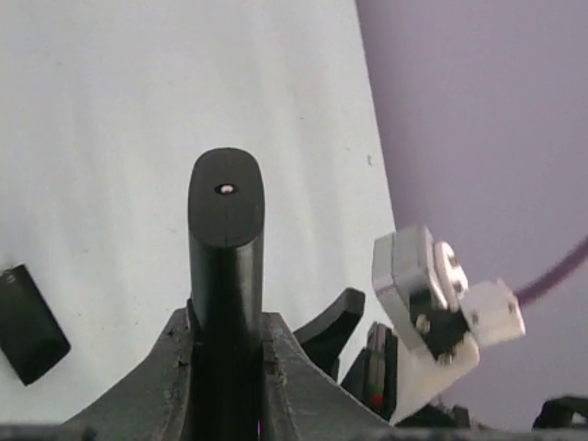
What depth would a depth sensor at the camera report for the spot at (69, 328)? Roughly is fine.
Close to 363 mm.
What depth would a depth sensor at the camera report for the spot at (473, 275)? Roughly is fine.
Close to 898 mm.
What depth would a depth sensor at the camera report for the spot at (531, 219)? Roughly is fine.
Close to 855 mm.
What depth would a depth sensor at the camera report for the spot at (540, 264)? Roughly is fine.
Close to 853 mm.
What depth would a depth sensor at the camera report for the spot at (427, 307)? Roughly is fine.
Close to 237 mm.
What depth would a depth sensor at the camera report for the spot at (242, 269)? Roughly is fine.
Close to 101 mm.
